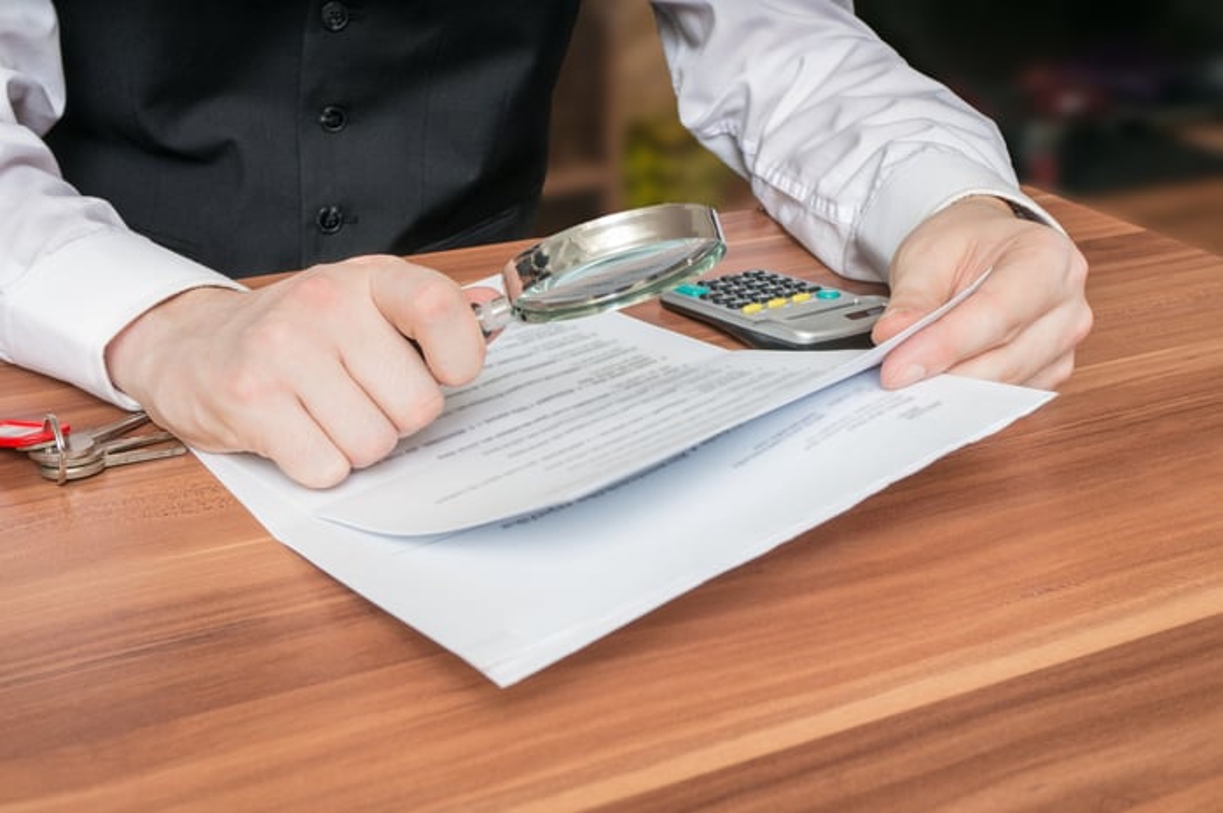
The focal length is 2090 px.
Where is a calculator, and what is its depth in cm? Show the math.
Pixel: (780, 310)
Edges: (663, 294), (874, 322)
Span in the image = sqrt((874 - 663)^2 + (322 - 294)^2) = 213 px
Actual span ≈ 8.7 cm
Depth = focal length * actual span / span in the image = 2090 * 8.7 / 213 = 85.4 cm
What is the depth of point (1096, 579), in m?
0.662
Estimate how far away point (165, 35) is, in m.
1.019
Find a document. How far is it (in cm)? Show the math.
Pixel: (612, 483)
Edges: (290, 546), (1045, 392)
Span in the image = sqrt((1045 - 290)^2 + (546 - 392)^2) = 771 px
Actual span ≈ 25.6 cm
Depth = focal length * actual span / span in the image = 2090 * 25.6 / 771 = 69.4 cm
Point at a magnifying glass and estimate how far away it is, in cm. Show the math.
Pixel: (607, 264)
Edges: (474, 310), (720, 226)
Span in the image = sqrt((720 - 474)^2 + (310 - 226)^2) = 260 px
Actual span ≈ 8.7 cm
Depth = focal length * actual span / span in the image = 2090 * 8.7 / 260 = 69.9 cm
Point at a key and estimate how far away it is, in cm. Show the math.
Pixel: (103, 450)
Edges: (35, 462), (173, 436)
Span in the image = sqrt((173 - 35)^2 + (462 - 436)^2) = 140 px
Actual span ≈ 5.0 cm
Depth = focal length * actual span / span in the image = 2090 * 5.0 / 140 = 74.6 cm
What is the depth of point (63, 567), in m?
0.679
